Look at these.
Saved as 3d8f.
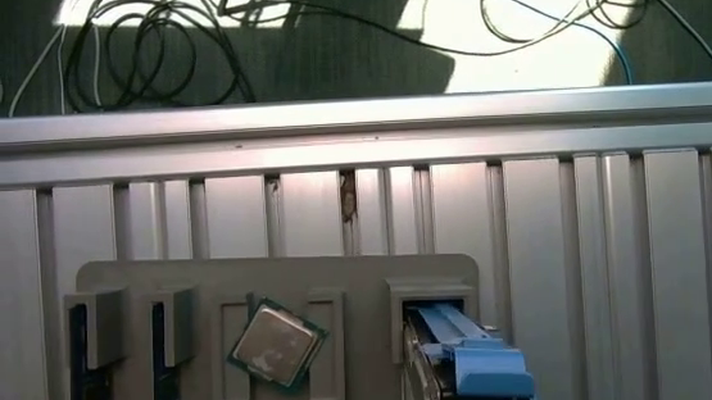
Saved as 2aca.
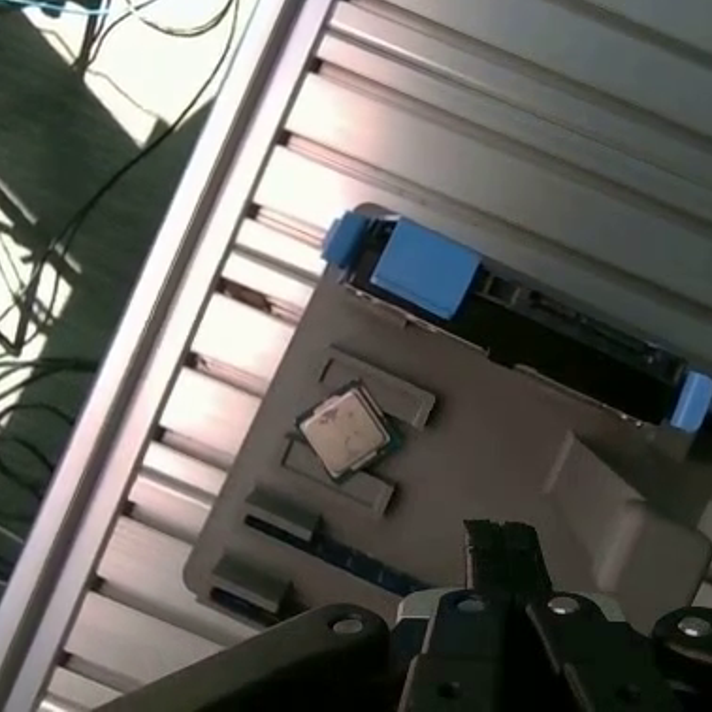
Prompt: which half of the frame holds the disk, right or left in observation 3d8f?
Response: right

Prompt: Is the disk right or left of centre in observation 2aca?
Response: right

